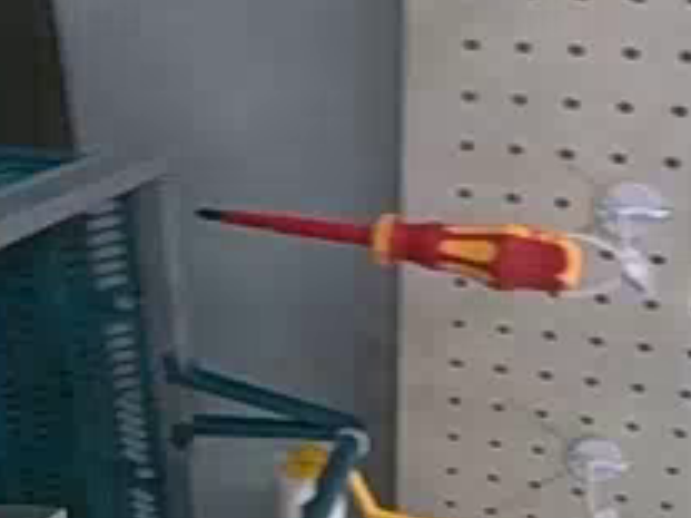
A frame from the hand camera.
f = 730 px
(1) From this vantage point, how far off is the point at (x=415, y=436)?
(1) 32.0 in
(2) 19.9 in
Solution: (2)
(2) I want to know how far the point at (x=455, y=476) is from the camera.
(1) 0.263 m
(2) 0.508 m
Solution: (2)
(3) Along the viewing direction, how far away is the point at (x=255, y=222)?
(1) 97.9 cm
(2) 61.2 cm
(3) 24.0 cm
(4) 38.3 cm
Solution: (4)
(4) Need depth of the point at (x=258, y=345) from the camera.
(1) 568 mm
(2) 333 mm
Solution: (1)
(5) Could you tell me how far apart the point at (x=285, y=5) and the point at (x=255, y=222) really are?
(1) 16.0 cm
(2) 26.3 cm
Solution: (1)
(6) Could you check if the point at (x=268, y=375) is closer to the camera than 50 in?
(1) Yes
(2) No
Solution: (1)
